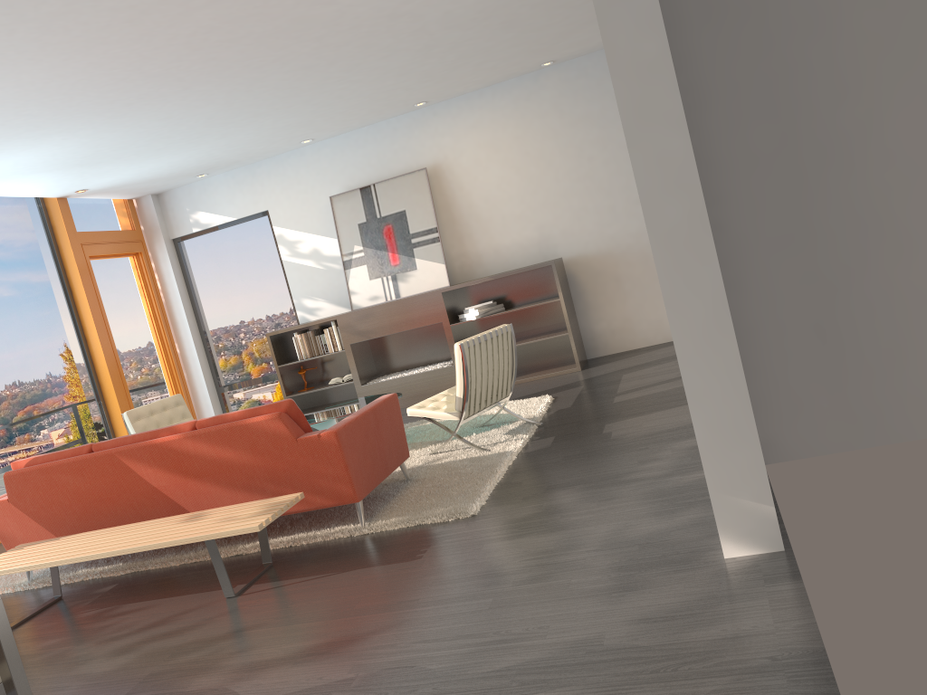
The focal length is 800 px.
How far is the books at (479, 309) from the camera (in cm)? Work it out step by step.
Opposite edges: (463, 314), (501, 305)
True span ≈ 41.3 cm
Apparent span = sqrt((501 - 463)^2 + (314 - 305)^2) = 39 px
Distance = focal length * true span / apparent span = 800 * 41.3 / 39 = 847.2 cm
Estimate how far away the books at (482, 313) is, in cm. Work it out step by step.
Opposite edges: (458, 317), (503, 304)
True span ≈ 50.3 cm
Apparent span = sqrt((503 - 458)^2 + (317 - 304)^2) = 47 px
Distance = focal length * true span / apparent span = 800 * 50.3 / 47 = 856.2 cm
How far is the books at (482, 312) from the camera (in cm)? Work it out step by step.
Opposite edges: (458, 316), (503, 304)
True span ≈ 49.9 cm
Apparent span = sqrt((503 - 458)^2 + (316 - 304)^2) = 47 px
Distance = focal length * true span / apparent span = 800 * 49.9 / 47 = 849.4 cm
